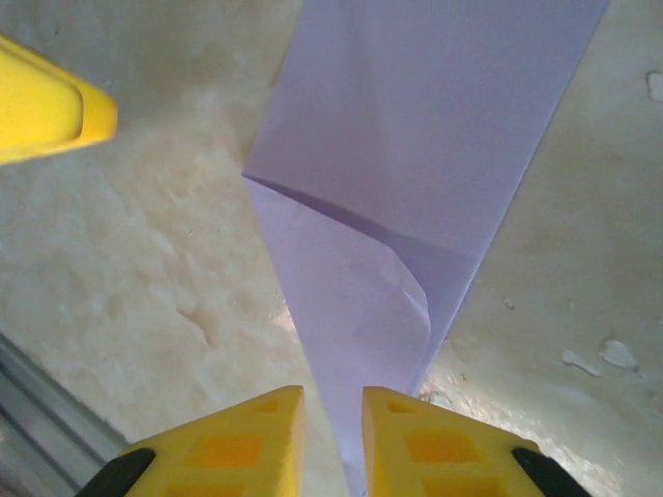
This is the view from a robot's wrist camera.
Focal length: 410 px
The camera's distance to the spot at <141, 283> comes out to 20.5 centimeters.
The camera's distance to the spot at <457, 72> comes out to 13.0 centimeters.
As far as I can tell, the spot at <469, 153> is 12.9 centimeters from the camera.
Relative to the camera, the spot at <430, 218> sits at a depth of 13.6 centimeters.
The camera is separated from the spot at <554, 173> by 11.9 centimeters.
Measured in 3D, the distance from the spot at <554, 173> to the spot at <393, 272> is 5.9 centimeters.
